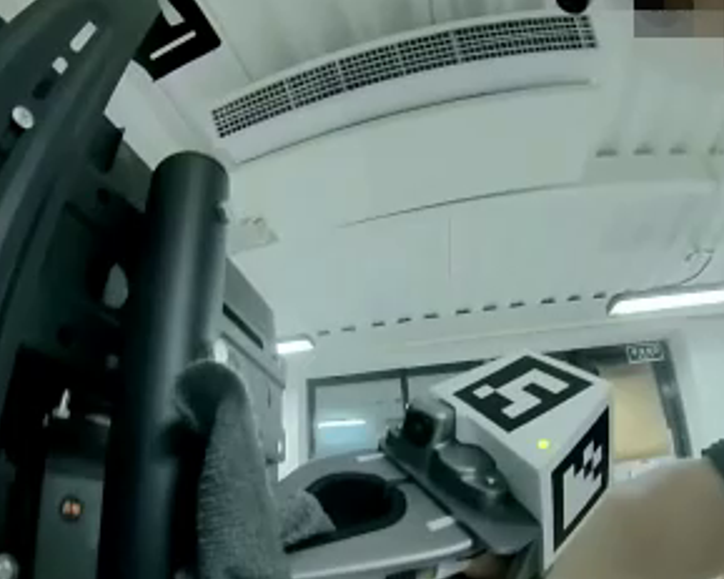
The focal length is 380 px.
Q1. How far away from the viewer does the spot at 379,372 sit?
A1. 12.8 ft

Q2. Depth check: which is nearer the camera, the spot at 161,550 or the spot at 394,281?
A2. the spot at 161,550

Q3. i need the depth for the spot at 251,196
A3. 5.6 ft

Q4. How far away does the spot at 46,540 sit from the point where this was shot?
A4. 0.4 ft

Q5. Straight-line distance, the spot at 46,540 to the spot at 439,364?
A5. 12.7 ft

Q6. How far is the spot at 439,364 from where the picture was taken?
A6. 12.5 ft

Q7. Less than 0.73 ft from the camera: is that where the spot at 474,462 is? Yes or no?
A7. yes

